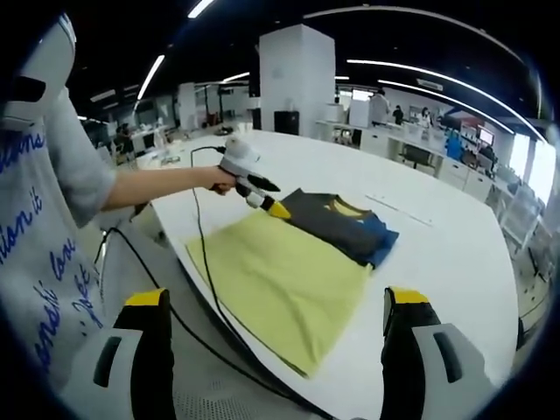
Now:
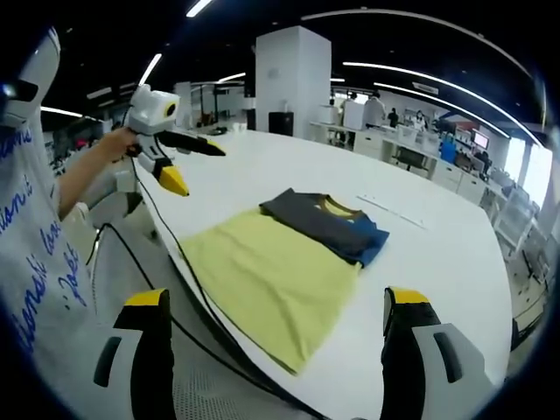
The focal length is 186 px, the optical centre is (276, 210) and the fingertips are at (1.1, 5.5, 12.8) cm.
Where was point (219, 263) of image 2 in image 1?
[229, 266]
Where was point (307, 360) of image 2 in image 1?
[319, 362]
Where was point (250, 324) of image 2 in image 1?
[262, 327]
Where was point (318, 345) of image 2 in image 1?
[330, 347]
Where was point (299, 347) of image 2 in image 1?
[311, 350]
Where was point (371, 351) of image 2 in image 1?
[376, 352]
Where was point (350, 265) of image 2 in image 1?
[361, 266]
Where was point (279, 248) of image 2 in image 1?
[290, 250]
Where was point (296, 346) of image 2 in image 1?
[307, 348]
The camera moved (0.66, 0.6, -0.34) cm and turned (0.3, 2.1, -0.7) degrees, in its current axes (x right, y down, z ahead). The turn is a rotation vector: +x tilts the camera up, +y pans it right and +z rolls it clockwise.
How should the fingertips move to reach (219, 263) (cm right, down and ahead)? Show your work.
Match in image 1: (229, 266)
Lens distortion: small
Without the rotation = (229, 266) rotated by (-0.3, -2.1, 0.7) degrees = (221, 267)
Shift in y = 267 - 263 = 4 px, too small to triangulate
Depth by eye ~ 35.3 cm
Right of the camera ~ -11.7 cm
Down from the camera ~ 10.9 cm
Offset = (right, down, depth) - fingertips = (-11.7, 10.9, 35.3) - (1.1, 5.5, 12.8) = (-12.8, 5.4, 22.5) cm
Between the fingers? no
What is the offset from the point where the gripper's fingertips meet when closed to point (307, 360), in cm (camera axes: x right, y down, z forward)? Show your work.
Match in image 1: (319, 362)
Lens distortion: too large to triangulate
Depth by eye ~ 19.6 cm
Right of the camera ~ 4.4 cm
Down from the camera ~ 21.2 cm
Offset = (right, down, depth) - fingertips = (4.4, 21.2, 19.6) - (1.1, 5.5, 12.8) = (3.3, 15.7, 6.8) cm
Between the fingers? no
